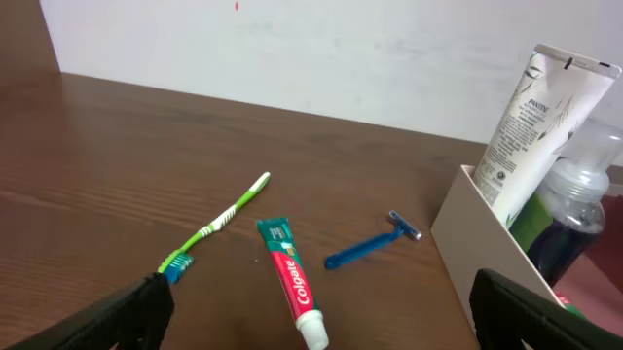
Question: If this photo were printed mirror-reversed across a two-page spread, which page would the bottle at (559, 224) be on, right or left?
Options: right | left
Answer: left

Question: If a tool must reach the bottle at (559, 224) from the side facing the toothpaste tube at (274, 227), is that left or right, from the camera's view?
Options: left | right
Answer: left

